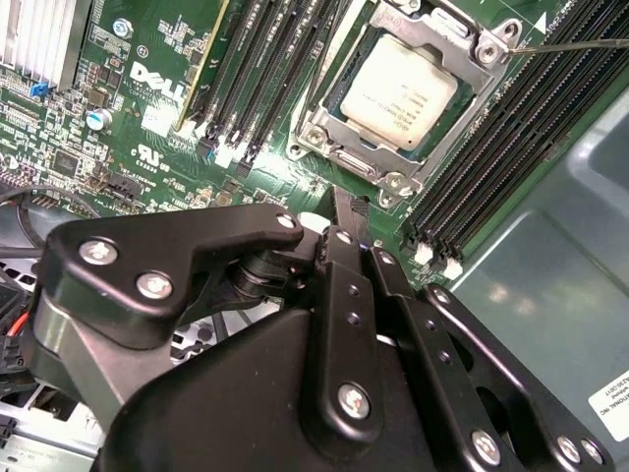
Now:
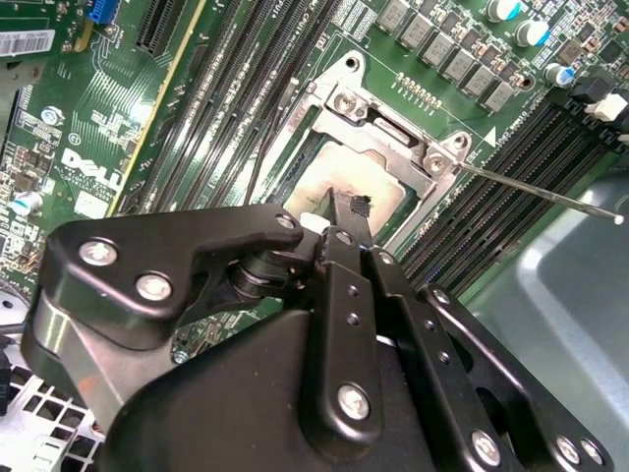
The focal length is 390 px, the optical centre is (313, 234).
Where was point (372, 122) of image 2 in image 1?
[430, 13]
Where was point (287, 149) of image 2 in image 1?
[343, 49]
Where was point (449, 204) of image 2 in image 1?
[499, 98]
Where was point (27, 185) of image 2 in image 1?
[99, 100]
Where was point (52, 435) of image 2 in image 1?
hidden
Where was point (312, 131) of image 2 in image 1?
[369, 26]
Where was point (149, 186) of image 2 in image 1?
[212, 95]
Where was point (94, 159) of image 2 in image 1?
[160, 72]
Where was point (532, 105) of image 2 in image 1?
out of view
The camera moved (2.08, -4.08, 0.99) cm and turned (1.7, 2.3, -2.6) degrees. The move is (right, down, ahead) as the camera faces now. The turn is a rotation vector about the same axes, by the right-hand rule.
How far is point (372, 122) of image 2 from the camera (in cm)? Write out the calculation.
In image 1: (430, 13)
Lens distortion: small
Without the rotation = (430, 13) rotated by (-1.7, -2.3, 2.6) degrees = (421, 35)
Shift in y = 35 - 122 = -87 px
Pixels from centre = 35 - 234 = -199 px
Depth = (focal length * move down - pixels from centre * move ahead) / shift = (390 * (-4.08) - (-199) * 0.99) / (-87) = (-1591.2 - (-197.01)) / (-87) = -1394.19 / (-87) = 16.0 cm
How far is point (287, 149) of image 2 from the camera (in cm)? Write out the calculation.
In image 1: (343, 49)
Lens distortion: small
Without the rotation = (343, 49) rotated by (-1.7, -2.3, 2.6) degrees = (335, 65)
Shift in y = 65 - 149 = -84 px
Pixels from centre = 65 - 234 = -169 px
Depth = (focal length * move down - pixels from centre * move ahead) / shift = (390 * (-4.08) - (-169) * 0.99) / (-84) = (-1591.2 - (-167.31)) / (-84) = -1423.89 / (-84) = 17.0 cm
